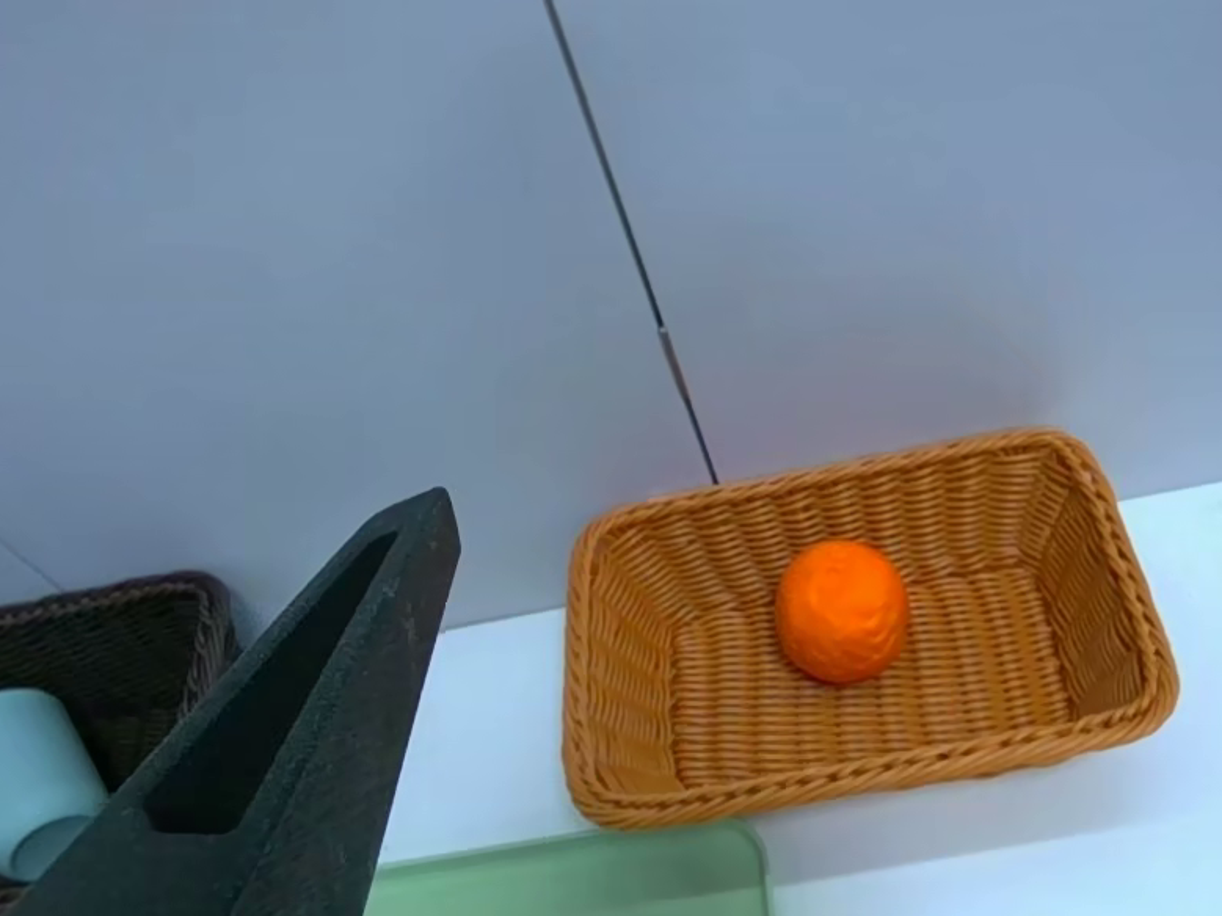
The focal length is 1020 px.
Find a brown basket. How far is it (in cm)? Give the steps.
Location: (1029, 679)
Opposite edges: (565, 686), (1142, 575)
Apparent size = sqrt((1142 - 565)^2 + (686 - 575)^2) = 588 px
Real size ≈ 29.8 cm
Depth = focal length * real size / apparent size = 1020 * 29.8 / 588 = 51.7 cm
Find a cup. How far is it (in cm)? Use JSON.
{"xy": [11, 758], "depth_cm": 58.4}
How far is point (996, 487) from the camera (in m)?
0.588
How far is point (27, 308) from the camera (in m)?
0.461
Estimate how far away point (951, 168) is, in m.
0.450
